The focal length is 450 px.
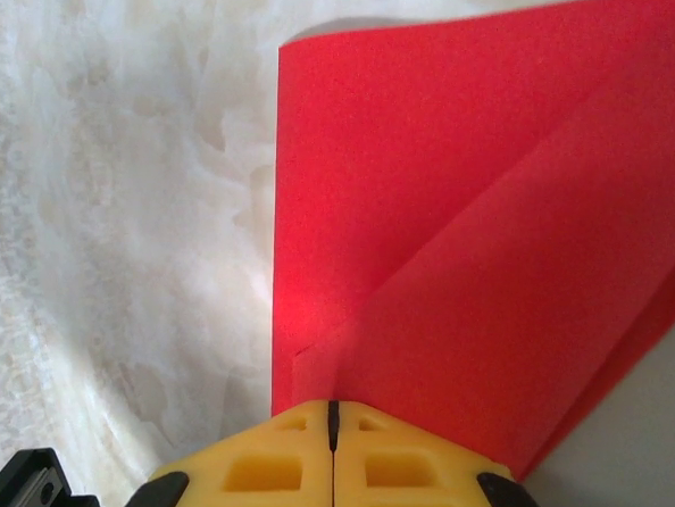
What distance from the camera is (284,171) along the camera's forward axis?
0.094 metres

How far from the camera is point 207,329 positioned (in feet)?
0.423

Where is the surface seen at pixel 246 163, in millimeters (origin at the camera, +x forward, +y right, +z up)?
(105, -22, 21)

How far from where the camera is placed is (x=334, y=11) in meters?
0.081

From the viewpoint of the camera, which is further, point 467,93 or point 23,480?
point 23,480

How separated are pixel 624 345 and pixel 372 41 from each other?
0.195 ft

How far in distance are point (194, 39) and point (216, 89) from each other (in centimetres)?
1.5

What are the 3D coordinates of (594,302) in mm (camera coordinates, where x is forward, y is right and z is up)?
(60, 35, -7)

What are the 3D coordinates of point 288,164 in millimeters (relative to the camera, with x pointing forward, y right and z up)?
(93, -10, 19)

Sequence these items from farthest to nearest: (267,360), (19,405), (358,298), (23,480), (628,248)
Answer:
(19,405), (23,480), (267,360), (358,298), (628,248)

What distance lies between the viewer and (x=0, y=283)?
32.3 centimetres

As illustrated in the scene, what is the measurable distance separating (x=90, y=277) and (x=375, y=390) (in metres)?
0.156

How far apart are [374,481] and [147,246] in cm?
11.0

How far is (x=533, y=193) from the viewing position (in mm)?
62

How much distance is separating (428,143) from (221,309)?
7.7cm

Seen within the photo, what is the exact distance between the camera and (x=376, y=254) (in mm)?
80

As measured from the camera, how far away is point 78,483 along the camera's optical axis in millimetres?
257

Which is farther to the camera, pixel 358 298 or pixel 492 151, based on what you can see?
pixel 358 298

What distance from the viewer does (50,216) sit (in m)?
0.215

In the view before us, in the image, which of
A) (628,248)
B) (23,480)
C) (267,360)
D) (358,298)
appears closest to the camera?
(628,248)

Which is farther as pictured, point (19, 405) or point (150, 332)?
point (19, 405)

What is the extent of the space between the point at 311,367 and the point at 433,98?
0.190 ft

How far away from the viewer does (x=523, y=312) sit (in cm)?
6.6
